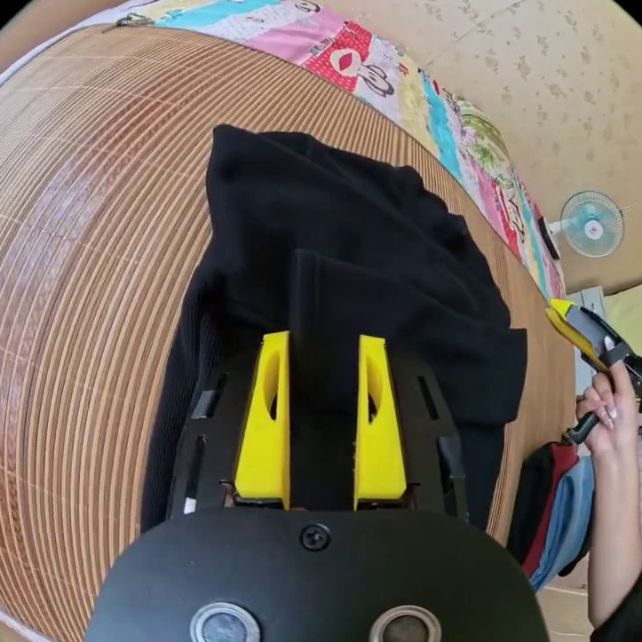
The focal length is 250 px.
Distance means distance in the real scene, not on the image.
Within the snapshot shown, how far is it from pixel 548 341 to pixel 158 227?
783 mm

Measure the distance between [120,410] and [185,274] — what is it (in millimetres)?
81

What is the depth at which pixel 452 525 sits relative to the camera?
4.2 centimetres

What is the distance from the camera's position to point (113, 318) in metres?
0.106

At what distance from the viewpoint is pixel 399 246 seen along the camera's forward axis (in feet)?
0.696

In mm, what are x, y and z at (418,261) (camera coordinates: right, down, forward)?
(90, -56, 219)

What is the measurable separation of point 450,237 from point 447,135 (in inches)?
16.23

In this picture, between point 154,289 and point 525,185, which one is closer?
point 154,289

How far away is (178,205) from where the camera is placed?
13.5cm

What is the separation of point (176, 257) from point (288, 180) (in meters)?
0.101

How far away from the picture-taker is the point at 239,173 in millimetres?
157

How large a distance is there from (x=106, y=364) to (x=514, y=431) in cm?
50.6

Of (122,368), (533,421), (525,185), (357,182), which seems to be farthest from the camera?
(525,185)

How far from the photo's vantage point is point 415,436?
0.072 m

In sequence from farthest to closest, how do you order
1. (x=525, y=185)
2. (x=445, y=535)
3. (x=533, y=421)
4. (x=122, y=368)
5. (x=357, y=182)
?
(x=525, y=185), (x=533, y=421), (x=357, y=182), (x=122, y=368), (x=445, y=535)

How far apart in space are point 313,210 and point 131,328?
14.4cm

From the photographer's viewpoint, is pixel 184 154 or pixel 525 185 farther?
pixel 525 185

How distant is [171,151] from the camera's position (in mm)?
138

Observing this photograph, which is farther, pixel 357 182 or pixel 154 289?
pixel 357 182

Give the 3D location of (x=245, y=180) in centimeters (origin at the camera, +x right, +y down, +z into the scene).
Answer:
(-5.4, -10.0, 15.9)

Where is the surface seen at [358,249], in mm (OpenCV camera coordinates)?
(29, -57, 193)

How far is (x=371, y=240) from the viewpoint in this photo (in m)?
0.201

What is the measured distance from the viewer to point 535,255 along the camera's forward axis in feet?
1.910
